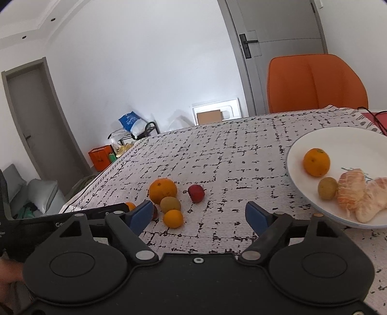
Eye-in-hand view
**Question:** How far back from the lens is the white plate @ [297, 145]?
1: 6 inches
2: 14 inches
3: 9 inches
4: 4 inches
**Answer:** 3

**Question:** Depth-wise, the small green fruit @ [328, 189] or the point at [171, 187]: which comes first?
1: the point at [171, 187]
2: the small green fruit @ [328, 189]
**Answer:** 2

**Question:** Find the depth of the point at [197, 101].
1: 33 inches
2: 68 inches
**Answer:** 2

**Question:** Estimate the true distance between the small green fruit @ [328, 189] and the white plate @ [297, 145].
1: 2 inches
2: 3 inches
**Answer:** 2

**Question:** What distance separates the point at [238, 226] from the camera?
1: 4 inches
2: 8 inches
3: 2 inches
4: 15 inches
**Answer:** 2

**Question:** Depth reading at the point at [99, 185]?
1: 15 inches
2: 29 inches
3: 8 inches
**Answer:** 1

